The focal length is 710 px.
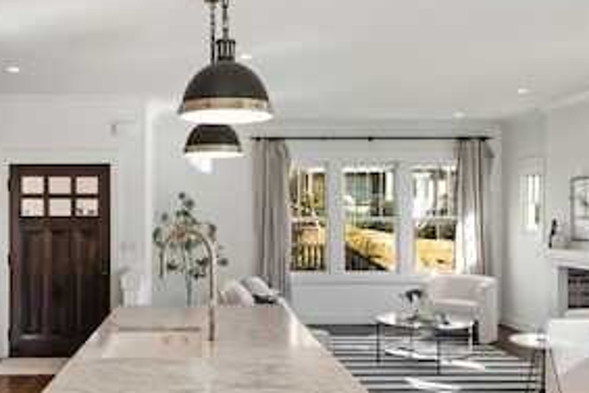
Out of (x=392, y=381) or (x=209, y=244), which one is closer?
(x=209, y=244)

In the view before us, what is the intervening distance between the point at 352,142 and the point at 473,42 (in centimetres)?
399

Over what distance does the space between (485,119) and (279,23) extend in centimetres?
541

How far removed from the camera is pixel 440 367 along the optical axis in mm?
6640

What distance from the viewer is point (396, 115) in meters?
8.81

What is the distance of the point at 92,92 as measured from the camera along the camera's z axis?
21.3 feet

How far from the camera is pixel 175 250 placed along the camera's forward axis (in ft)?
25.9

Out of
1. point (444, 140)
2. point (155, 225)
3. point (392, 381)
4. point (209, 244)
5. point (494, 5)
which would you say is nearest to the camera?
point (209, 244)

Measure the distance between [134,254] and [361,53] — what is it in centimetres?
287

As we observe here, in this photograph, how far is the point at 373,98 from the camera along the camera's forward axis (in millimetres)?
7518

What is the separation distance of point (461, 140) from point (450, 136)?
0.13m

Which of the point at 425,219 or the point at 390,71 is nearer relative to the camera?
the point at 390,71

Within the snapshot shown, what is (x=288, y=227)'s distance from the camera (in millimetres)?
8801

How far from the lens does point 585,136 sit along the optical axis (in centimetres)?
765

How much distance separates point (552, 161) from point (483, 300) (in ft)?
5.59

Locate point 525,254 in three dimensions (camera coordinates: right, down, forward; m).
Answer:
(2.66, 0.70, 8.91)

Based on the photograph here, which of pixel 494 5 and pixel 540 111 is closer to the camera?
pixel 494 5

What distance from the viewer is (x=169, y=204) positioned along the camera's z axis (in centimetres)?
838

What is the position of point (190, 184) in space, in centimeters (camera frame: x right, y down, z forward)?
(-127, -15, 849)

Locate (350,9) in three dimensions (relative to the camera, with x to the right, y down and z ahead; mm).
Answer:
(302, -1078, 4251)

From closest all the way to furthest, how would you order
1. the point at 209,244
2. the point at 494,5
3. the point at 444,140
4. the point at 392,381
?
the point at 209,244 → the point at 494,5 → the point at 392,381 → the point at 444,140

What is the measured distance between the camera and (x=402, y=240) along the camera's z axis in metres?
9.26

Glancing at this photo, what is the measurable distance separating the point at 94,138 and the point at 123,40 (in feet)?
7.19
